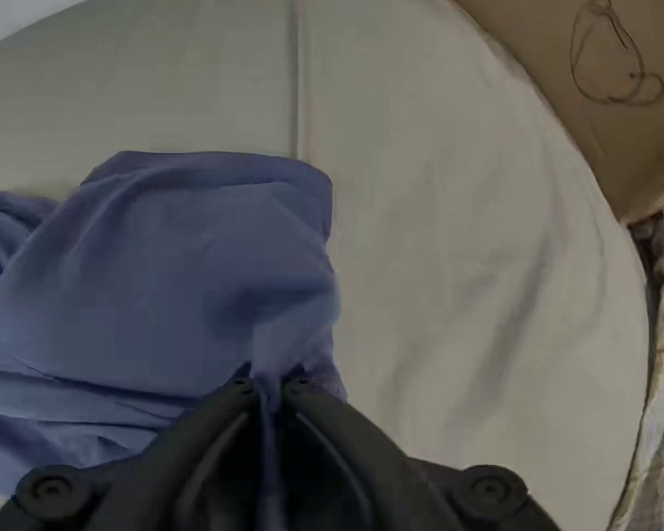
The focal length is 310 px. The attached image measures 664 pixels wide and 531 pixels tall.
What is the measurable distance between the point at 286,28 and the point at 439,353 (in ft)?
1.03

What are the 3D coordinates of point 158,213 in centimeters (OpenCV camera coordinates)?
(-10.1, -3.0, 15.8)

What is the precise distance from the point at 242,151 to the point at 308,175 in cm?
5.1

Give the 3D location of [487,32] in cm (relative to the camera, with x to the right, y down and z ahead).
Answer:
(23.7, -31.0, 32.0)

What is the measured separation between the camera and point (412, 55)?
0.26 meters

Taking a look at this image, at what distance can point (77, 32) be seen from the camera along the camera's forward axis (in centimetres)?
22.5

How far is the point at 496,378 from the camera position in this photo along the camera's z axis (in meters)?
0.17

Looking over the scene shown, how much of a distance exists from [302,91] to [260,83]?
0.04 meters

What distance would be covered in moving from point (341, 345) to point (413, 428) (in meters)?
0.06

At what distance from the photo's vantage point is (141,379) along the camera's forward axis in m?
0.13

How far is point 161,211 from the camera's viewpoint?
0.520 ft

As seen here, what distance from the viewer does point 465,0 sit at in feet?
1.18

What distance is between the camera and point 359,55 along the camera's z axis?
0.24 meters

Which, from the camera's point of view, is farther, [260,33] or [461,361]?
[260,33]

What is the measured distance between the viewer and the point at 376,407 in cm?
15.3

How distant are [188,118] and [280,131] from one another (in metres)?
0.07

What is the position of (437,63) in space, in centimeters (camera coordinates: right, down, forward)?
(11.6, -19.7, 25.9)

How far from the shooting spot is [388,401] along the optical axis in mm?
155

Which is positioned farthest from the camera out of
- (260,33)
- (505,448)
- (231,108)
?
(260,33)

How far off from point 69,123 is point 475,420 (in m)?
0.38

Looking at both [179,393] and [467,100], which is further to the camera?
[467,100]

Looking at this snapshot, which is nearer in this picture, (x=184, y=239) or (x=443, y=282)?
(x=184, y=239)

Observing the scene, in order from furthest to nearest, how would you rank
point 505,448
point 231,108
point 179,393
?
point 231,108
point 505,448
point 179,393
